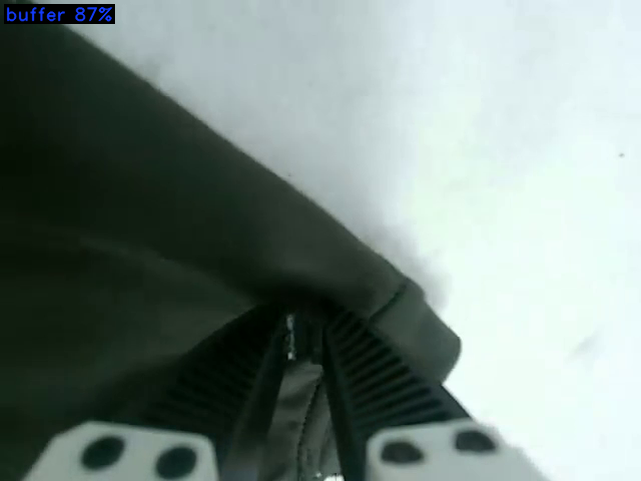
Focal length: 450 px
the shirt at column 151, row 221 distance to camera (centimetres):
11.6
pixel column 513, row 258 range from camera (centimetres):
12.9
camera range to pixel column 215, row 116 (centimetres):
11.4
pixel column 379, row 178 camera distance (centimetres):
12.1
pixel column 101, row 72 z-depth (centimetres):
10.3
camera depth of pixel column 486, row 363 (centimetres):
14.4
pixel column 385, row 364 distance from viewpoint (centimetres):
10.1
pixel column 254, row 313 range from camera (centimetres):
12.0
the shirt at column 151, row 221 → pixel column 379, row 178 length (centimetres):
6.0
